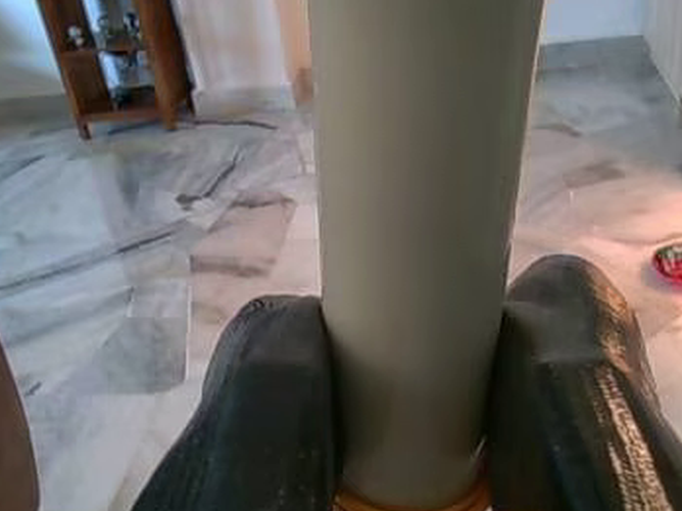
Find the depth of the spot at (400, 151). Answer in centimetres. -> 7.3
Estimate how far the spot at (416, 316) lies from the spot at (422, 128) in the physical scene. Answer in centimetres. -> 2.0
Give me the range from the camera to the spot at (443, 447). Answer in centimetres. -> 9.1
